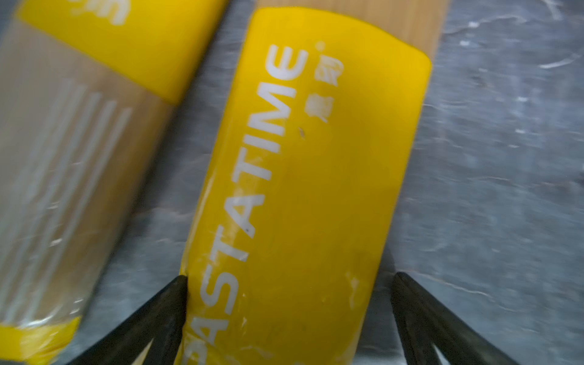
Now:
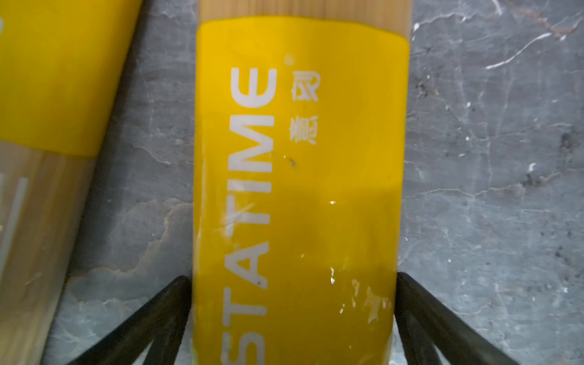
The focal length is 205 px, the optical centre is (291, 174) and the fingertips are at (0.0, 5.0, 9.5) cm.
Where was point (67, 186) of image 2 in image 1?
[153, 125]
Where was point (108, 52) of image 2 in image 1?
[203, 21]
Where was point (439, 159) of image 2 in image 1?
[490, 148]
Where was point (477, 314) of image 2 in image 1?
[524, 312]
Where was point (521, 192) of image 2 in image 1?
[575, 191]
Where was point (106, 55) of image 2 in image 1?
[201, 23]
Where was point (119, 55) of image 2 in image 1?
[210, 25]
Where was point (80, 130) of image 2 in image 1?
[172, 80]
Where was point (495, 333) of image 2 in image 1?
[544, 337]
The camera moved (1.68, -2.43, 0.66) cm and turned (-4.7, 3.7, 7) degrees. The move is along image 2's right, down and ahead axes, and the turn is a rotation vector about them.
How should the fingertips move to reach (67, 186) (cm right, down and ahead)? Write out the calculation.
In image 1: (153, 125)
Lens distortion: small
Corrected for the turn = (153, 125) rotated by (4.7, -3.7, -7) degrees = (123, 123)
Shift in y = 123 - 186 = -63 px
Pixels from centre = 123 - 174 = -51 px
Depth = (focal length * move down - pixels from centre * move ahead) / shift = (205 * (-2.43) - (-51) * 0.66) / (-63) = (-498.15 - (-33.66)) / (-63) = -464.49 / (-63) = 7.4 cm
Right of the camera = (x - centre x) * depth / focal length = (67 - 291) * 7.4 / 205 = -8.1 cm
Down from the camera = (y - centre y) * depth / focal length = (186 - 174) * 7.4 / 205 = 0.4 cm
Offset = (right, down, depth) - fingertips = (-8.1, 0.4, 7.4) - (0.0, 5.0, 9.5) = (-8.1, -4.6, -2.1) cm
Between the fingers? no
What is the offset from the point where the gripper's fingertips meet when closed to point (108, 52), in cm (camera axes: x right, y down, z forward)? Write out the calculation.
In image 1: (203, 21)
Lens distortion: small
Corrected for the turn = (203, 21) rotated by (4.7, -3.7, -7) degrees = (159, 1)
Shift in x = 159 - 108 = 51 px
Pixels from centre = 159 - 291 = -132 px
Depth = (focal length * move right - pixels from centre * move ahead) / shift = (205 * 1.68 - (-132) * 0.66) / 51 = (344.4 - (-87.12)) / 51 = 431.52 / 51 = 8.5 cm
Right of the camera ~ -7.6 cm
Down from the camera ~ -4.7 cm
Offset = (right, down, depth) - fingertips = (-7.6, -4.7, 8.5) - (0.0, 5.0, 9.5) = (-7.6, -9.7, -1.0) cm
Between the fingers? no
